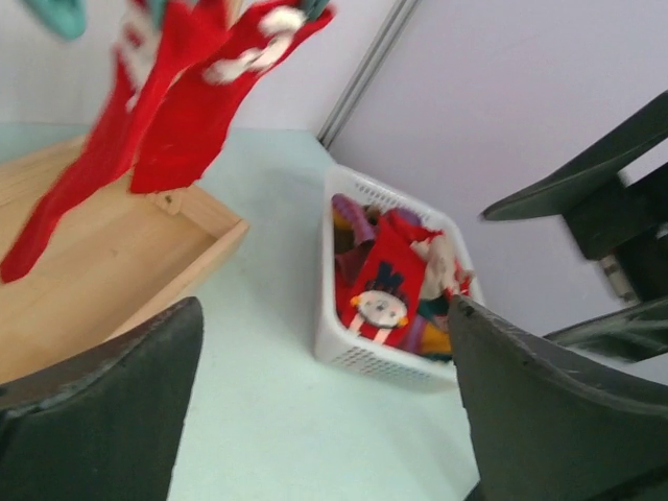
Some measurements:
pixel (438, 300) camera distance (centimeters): 62.4
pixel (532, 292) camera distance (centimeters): 79.4
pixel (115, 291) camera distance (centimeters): 49.2
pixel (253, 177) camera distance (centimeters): 77.2
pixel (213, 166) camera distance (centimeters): 73.7
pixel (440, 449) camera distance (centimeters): 58.1
